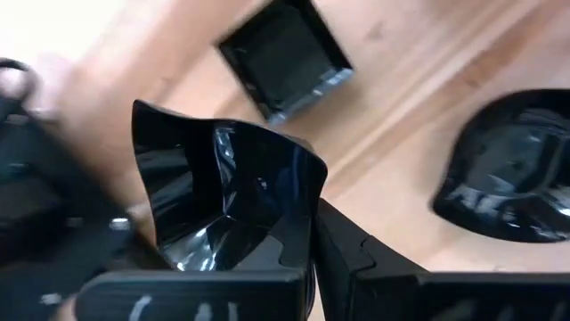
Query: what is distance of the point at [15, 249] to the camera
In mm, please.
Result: 190 millimeters
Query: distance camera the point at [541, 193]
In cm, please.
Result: 17.0 centimeters
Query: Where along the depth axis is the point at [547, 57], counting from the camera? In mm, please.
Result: 164 millimeters
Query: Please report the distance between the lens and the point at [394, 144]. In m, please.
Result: 0.188 meters
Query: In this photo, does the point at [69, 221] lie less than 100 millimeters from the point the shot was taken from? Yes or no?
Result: no
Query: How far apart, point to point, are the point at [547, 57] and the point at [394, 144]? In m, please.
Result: 0.096 meters
